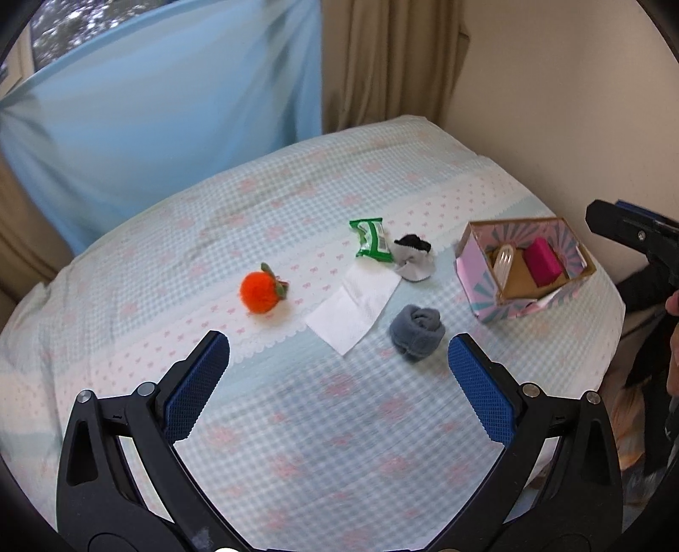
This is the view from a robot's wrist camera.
Which object has the greater depth, the spot at (x=187, y=311) or the spot at (x=290, y=185)?
(a) the spot at (x=187, y=311)
(b) the spot at (x=290, y=185)
-> (b)
Which is the far one, the spot at (x=295, y=358) or the spot at (x=249, y=60)?
(a) the spot at (x=249, y=60)
(b) the spot at (x=295, y=358)
-> (a)
Relative to the camera, is the spot at (x=334, y=197) nearer than the spot at (x=470, y=266)?
(a) No
(b) Yes
-> (a)
i need the depth for the spot at (x=291, y=314)
(a) 46.0 cm
(b) 24.0 cm
(c) 12.5 cm
-> (a)
Taking depth into account, what's the distance between the spot at (x=295, y=358) and the spot at (x=249, y=60)?
(a) 47.2 cm
(b) 154.0 cm
(c) 85.2 cm
(d) 278.1 cm
-> (c)
What distance is there between the spot at (x=470, y=266) and the spot at (x=187, y=311)?
(a) 107.4 cm
(b) 30.2 cm
(c) 16.0 cm
(d) 56.9 cm
-> (d)
Estimate the real-world distance between the spot at (x=290, y=185) and the spot at (x=334, y=197).
(a) 28.8 cm
(b) 11.8 cm
(c) 18.4 cm
(d) 45.0 cm
-> (b)
